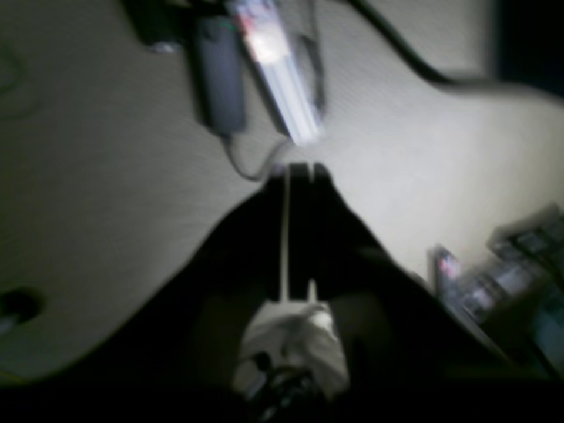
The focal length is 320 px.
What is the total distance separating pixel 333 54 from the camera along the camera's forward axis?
0.690m

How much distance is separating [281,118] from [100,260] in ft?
1.788

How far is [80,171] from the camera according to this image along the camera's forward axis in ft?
2.149

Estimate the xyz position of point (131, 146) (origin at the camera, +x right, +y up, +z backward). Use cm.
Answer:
(-30.2, 13.0, -65.9)

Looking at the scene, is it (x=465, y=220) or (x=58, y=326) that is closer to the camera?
(x=58, y=326)

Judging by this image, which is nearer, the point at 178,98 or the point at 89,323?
the point at 178,98

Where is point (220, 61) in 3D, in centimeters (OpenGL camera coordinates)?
(-11.4, 27.9, -60.5)

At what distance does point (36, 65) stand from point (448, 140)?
0.981 meters

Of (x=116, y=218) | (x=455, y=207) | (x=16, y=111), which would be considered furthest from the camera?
(x=455, y=207)

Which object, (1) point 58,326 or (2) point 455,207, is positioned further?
(2) point 455,207

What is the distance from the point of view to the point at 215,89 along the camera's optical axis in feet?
2.072

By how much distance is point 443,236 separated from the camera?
46.21 inches

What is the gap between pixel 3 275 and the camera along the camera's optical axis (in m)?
0.732

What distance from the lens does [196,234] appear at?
0.828 m

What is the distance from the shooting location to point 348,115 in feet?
2.561

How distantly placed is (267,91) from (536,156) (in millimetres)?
1031

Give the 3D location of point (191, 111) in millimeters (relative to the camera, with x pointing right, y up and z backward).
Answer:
(-181, 202, -658)

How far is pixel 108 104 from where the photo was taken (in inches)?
23.82

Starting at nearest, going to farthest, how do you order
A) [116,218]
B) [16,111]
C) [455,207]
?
[16,111]
[116,218]
[455,207]

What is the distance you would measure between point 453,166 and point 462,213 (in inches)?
9.37

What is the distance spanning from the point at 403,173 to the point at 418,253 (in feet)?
1.289

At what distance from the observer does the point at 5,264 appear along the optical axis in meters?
0.717

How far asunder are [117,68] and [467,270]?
145.5 cm
